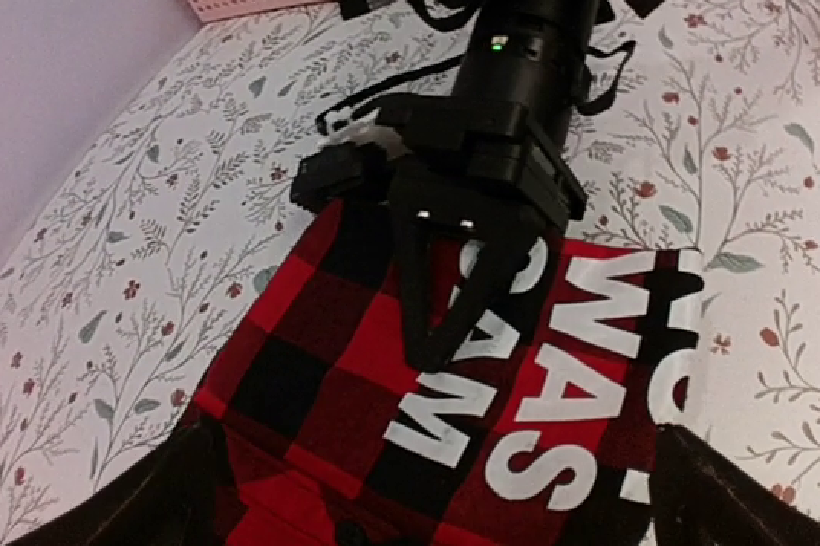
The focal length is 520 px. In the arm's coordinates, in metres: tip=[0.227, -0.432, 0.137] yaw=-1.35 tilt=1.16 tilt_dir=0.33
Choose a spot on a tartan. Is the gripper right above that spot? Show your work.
Tartan: at (505, 461)
Where the gripper would land: (496, 506)
Offset right in the image ≈ 0.004 m
Offset up in the image ≈ 0.018 m
Image right, in the arm's axes = (cos(yaw), sin(yaw)) = (cos(-1.35), sin(-1.35)) = (0.219, -0.976)
Image up, in the arm's axes = (-sin(yaw), cos(yaw)) = (0.976, 0.219)
Move = offset right × image right + offset up × image up = 0.004 × (0.219, -0.976) + 0.018 × (0.976, 0.219) = (0.018, 0.000) m
New position = tip + move = (0.227, -0.432) + (0.018, 0.000) = (0.245, -0.432) m
Length of the move = √(0.018² + 0.000²) = 0.018 m
Lined up (within 0.02 m)? 0.018 < 0.02, so yes
